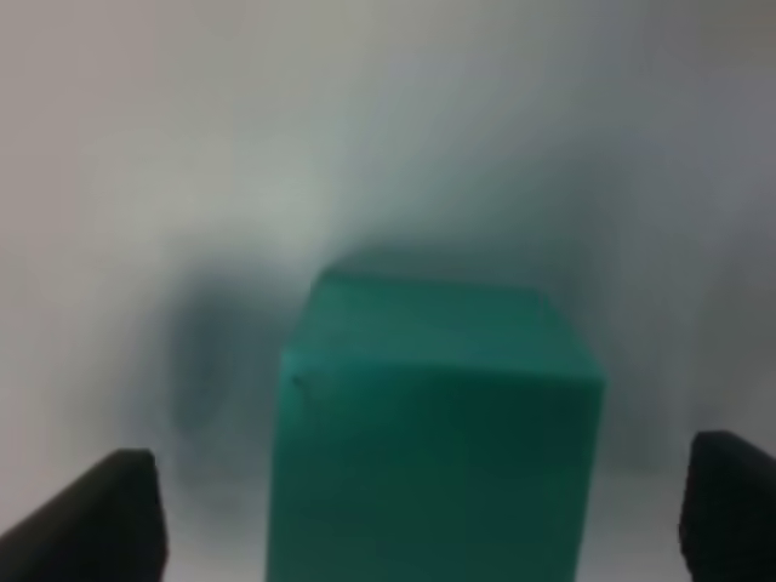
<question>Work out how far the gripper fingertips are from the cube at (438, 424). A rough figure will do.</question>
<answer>approx. 1 inch</answer>
